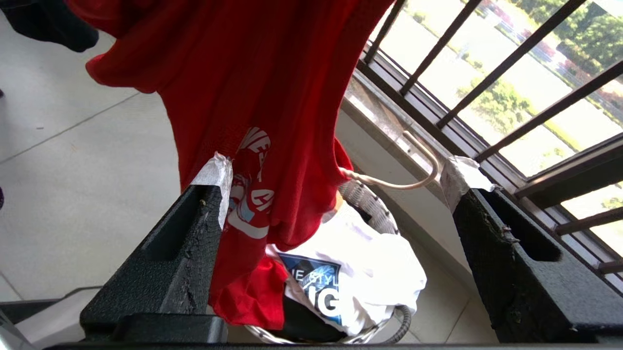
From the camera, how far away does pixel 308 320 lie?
50.8 cm

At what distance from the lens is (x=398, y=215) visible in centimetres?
100.1

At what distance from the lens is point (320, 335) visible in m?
0.498
